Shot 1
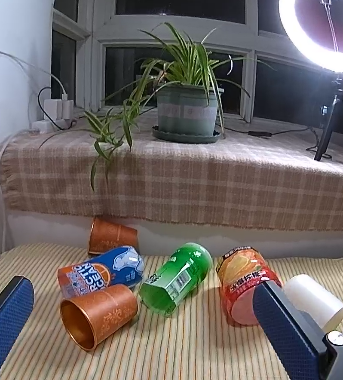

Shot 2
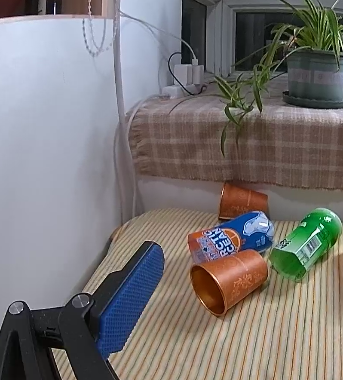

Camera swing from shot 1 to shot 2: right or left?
left
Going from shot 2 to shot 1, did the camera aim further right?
yes
